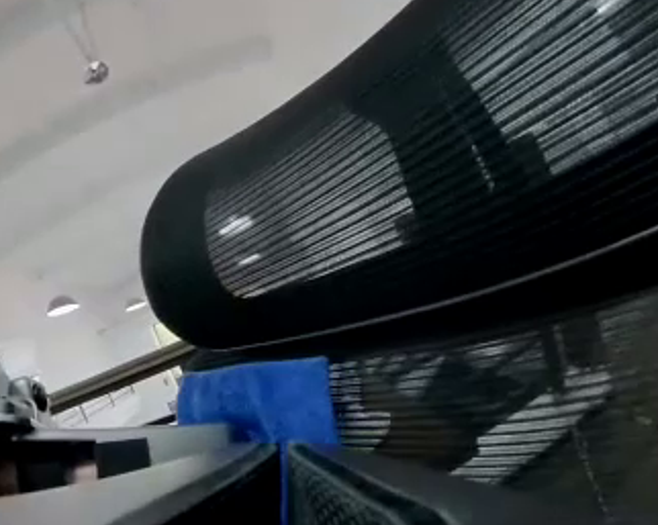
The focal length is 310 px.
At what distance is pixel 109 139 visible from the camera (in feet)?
10.022

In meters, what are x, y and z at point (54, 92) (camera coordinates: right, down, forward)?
(-2.534, -1.717, 2.112)

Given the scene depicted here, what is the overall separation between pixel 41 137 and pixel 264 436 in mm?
4036

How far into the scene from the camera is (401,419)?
0.449 feet

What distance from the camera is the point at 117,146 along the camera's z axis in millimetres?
3212

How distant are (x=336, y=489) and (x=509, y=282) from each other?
3.48 inches

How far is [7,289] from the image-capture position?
146.23 inches

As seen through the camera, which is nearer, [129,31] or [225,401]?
[225,401]

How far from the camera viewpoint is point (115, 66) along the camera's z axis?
2.310 metres

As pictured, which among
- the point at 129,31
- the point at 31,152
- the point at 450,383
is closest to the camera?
the point at 450,383

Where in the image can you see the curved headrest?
[501, 101]

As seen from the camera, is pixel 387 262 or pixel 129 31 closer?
pixel 387 262

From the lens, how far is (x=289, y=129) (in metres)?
0.170

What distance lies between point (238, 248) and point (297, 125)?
0.077 m

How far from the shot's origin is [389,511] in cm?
5.8

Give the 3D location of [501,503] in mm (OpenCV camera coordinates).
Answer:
(44, 56, 58)

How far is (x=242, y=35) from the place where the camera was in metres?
2.803

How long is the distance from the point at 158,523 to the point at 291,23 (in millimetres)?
3460
